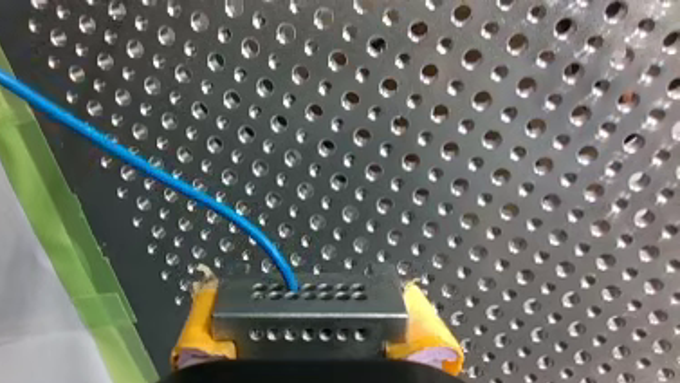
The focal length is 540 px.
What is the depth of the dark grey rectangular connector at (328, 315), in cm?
11.1
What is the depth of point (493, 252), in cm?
29.5
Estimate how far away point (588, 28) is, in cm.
23.8
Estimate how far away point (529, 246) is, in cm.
28.9
